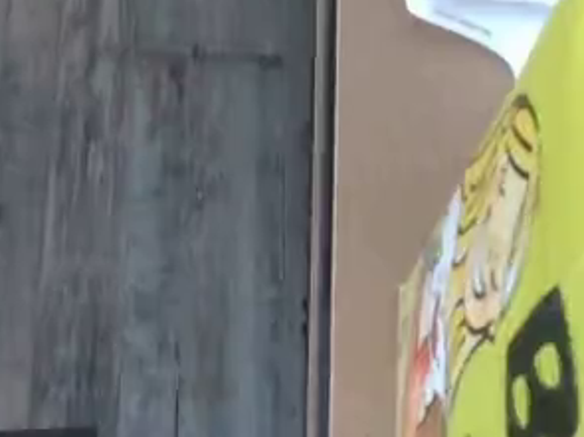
**Question:** The spot at [129, 50] farther than the spot at [462, 204] by (centimetres)?
**Answer:** 90.4

**Question:** Depth of the spot at [26, 384] from the viewer (centimetres)?
**Answer:** 100.0

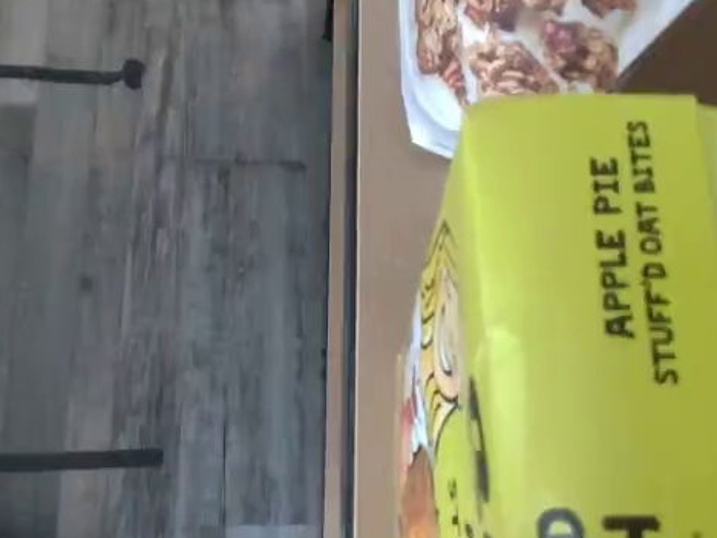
**Question:** The spot at [236, 14] farther than the spot at [181, 368] by (centimetres)?
**Answer:** 16.8

**Question:** Depth of the spot at [157, 463] from the viewer (centimetres)?
**Answer:** 97.1

